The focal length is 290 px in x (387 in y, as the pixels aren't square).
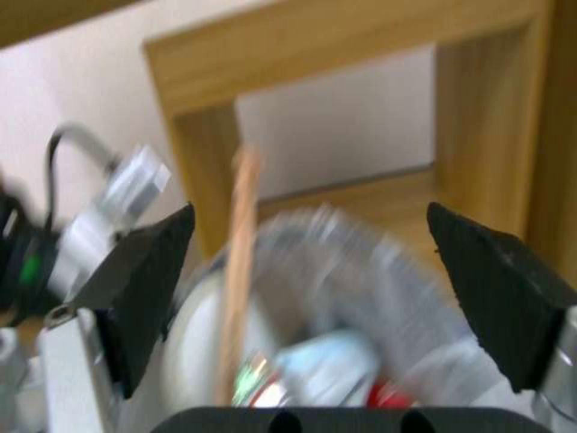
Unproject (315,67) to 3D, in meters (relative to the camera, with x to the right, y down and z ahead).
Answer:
(0.038, -0.164, 0.431)

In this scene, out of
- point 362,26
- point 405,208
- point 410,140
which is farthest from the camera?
point 410,140

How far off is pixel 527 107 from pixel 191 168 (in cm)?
53.9

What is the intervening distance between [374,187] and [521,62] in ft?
1.358

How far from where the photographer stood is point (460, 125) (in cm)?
65.2

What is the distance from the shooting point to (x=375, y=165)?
1002mm

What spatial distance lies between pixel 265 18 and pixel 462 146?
1.628ft

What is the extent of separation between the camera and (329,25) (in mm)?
412

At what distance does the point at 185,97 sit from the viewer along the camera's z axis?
17.79 inches

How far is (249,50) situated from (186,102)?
0.387 ft

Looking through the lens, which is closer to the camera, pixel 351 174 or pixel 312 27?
pixel 312 27

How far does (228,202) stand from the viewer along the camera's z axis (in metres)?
0.652

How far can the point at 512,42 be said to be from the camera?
44.9cm

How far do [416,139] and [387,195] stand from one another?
0.271 meters

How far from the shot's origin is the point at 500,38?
1.549ft

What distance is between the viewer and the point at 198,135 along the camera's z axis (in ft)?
1.773

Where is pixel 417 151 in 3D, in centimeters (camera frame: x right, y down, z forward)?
(43.3, -16.1, 98.3)

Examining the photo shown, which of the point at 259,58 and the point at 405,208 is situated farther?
the point at 405,208

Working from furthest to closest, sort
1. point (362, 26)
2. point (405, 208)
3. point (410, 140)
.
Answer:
point (410, 140), point (405, 208), point (362, 26)

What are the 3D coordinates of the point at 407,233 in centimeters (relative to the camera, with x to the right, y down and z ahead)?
(27.0, 3.1, 66.4)

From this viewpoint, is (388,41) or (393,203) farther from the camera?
(393,203)

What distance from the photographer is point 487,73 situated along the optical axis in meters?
0.519

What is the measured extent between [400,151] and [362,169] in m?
0.131
